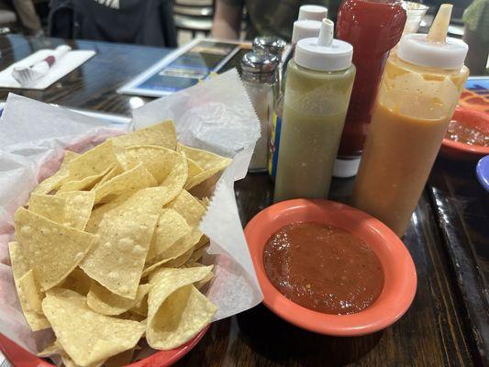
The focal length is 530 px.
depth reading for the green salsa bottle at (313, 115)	437 mm
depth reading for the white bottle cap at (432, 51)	379 mm
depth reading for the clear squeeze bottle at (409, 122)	415 mm
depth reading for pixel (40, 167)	462 mm
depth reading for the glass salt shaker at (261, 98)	525 mm
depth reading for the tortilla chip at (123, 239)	386 mm
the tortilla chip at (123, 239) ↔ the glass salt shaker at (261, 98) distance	215 mm
